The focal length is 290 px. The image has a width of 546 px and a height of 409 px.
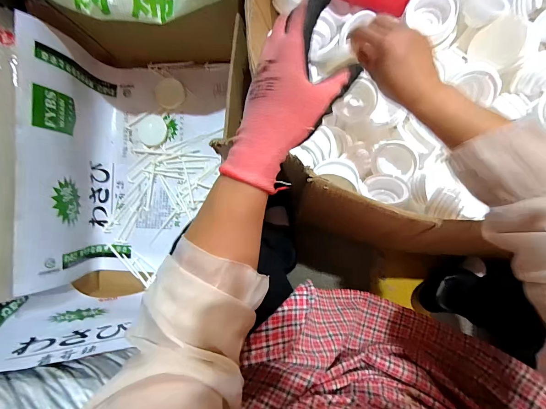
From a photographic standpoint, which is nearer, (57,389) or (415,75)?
(415,75)

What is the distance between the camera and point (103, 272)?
0.819 m

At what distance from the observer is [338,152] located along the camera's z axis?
19.33 inches

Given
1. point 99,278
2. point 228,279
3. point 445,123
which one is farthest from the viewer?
point 99,278

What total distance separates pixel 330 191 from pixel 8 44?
0.702 m

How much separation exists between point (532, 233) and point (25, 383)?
685mm

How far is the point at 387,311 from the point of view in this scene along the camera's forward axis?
47.6cm

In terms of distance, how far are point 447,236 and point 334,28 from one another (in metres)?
0.374

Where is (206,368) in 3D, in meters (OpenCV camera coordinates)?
(-0.058, 0.143, 0.251)

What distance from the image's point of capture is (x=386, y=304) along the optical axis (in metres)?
0.472

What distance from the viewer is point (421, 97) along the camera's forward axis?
1.042ft

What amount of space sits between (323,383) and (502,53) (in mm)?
561

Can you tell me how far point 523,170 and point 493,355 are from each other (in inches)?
10.42

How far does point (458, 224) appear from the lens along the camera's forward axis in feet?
1.204

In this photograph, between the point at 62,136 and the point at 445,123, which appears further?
the point at 62,136

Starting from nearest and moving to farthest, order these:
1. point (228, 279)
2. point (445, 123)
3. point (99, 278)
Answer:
point (228, 279)
point (445, 123)
point (99, 278)

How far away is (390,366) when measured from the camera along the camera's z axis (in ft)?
1.249

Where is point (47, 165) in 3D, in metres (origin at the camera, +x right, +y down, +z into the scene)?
(-0.494, -0.085, 0.628)

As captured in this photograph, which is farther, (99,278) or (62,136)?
(99,278)

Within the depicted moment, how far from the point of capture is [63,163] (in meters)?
0.670

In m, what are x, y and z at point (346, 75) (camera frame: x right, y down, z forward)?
(0.063, -0.112, 0.248)

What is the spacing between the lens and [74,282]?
71.8 cm

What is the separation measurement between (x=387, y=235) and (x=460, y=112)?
21.3 centimetres
